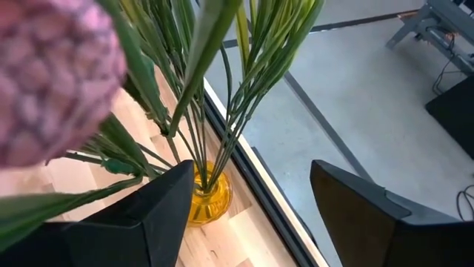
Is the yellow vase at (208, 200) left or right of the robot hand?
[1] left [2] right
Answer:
[1] left
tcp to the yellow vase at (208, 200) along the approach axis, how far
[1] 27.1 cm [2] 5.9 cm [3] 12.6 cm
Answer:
[3] 12.6 cm
